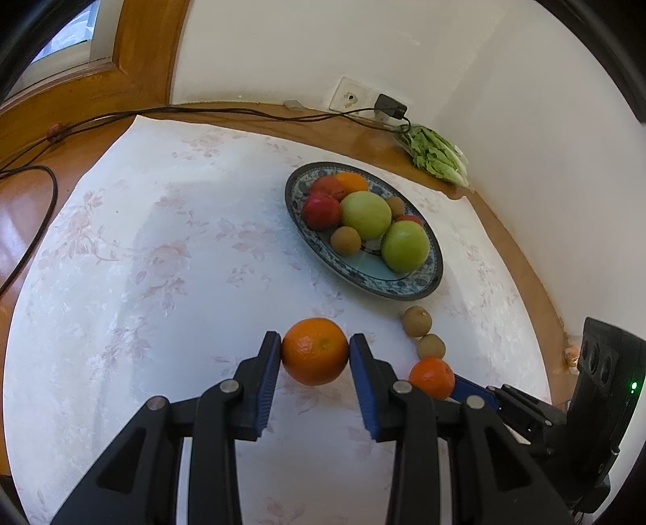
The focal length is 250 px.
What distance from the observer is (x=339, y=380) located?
14.9 centimetres

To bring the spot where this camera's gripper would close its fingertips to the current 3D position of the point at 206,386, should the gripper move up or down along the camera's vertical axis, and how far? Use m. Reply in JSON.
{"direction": "down", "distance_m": 0.026}

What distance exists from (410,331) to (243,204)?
17.5 centimetres

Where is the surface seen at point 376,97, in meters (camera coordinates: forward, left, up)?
(0.465, -0.153, 0.429)

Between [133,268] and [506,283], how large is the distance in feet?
1.56

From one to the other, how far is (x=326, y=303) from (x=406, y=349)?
76 millimetres

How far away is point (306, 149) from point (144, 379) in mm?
322

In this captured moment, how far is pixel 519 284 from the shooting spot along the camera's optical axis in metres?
0.38

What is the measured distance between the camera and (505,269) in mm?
340

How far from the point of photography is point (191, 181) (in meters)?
0.20

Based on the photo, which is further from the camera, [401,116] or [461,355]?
[401,116]

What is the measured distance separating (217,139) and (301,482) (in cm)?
33.6

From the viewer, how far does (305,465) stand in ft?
0.36

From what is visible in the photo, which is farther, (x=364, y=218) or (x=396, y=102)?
(x=396, y=102)

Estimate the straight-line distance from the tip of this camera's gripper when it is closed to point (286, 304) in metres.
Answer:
0.04

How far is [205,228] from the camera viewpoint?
0.17 metres

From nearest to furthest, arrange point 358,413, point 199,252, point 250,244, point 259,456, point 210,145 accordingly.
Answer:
point 259,456, point 358,413, point 199,252, point 250,244, point 210,145

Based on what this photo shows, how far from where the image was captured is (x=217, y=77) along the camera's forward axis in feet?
0.95

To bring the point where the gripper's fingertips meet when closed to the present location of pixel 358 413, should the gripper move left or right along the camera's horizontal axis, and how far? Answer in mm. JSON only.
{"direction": "right", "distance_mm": 30}

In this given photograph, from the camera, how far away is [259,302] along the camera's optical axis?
159mm

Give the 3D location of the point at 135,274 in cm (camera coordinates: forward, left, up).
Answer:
(13.2, 11.6, 0.1)

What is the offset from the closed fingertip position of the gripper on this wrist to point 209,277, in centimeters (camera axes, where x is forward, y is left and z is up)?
(2.4, 6.8, 3.4)

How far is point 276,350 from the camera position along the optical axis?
109mm

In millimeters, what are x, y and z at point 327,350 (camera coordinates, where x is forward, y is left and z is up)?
(110, -7, -34)

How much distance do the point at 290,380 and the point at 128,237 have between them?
15.1 centimetres

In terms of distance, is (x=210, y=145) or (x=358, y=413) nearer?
(x=358, y=413)

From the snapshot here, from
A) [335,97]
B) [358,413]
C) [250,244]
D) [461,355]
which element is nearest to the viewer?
[358,413]
